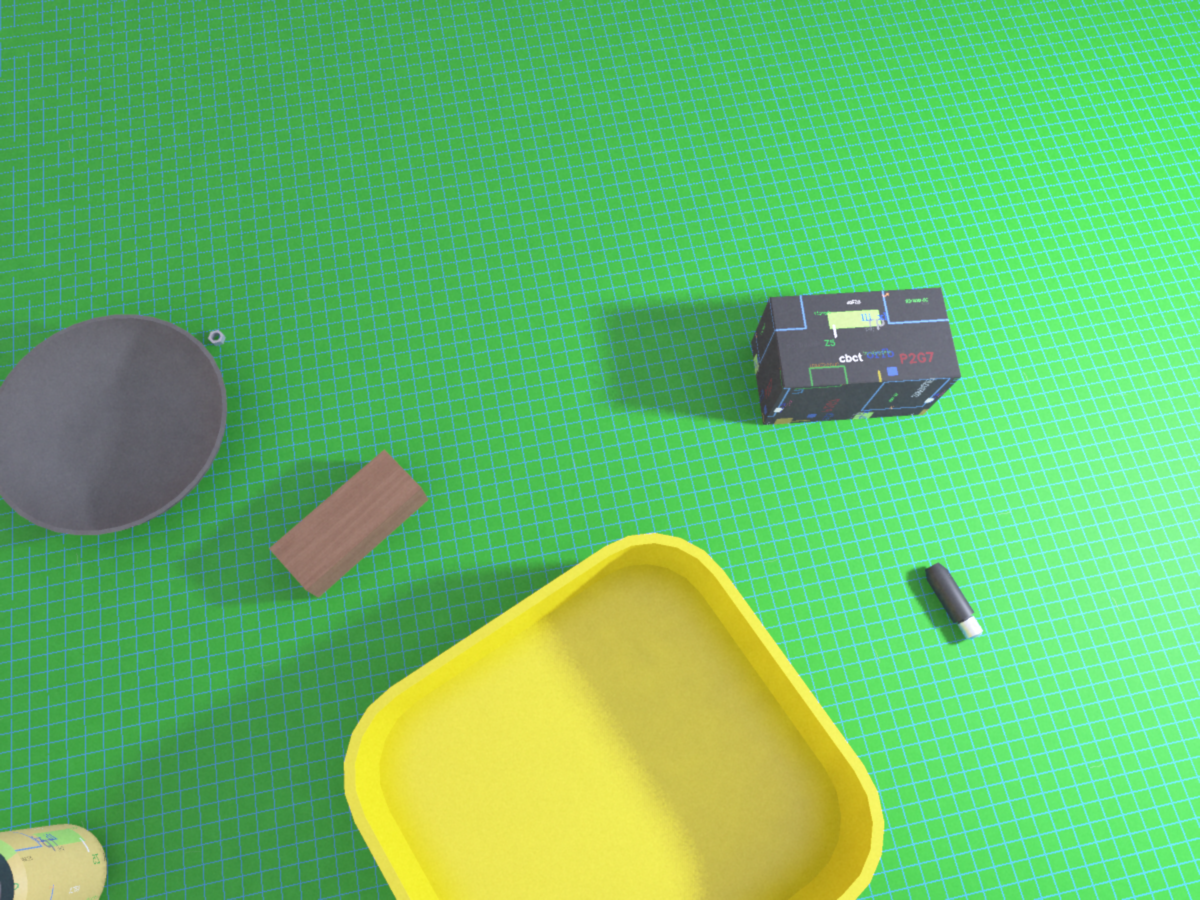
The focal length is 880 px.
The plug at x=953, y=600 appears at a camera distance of 23 inches.
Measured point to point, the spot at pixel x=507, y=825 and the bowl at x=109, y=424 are 15 inches apart.
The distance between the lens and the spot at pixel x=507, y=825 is 22 inches.
